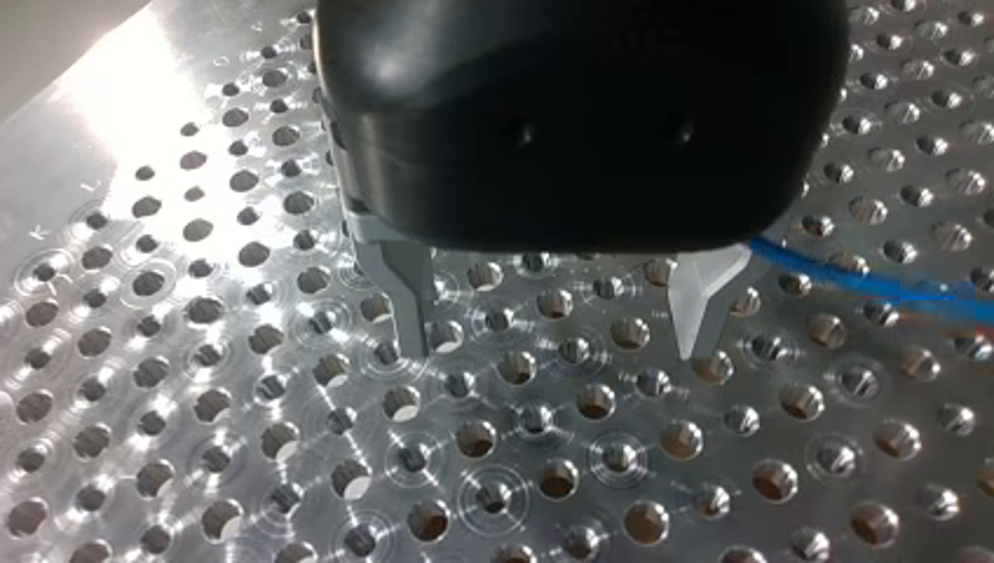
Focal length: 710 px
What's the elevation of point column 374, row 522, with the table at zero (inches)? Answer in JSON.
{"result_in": 0.0}

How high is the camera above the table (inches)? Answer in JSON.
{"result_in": 5.9}

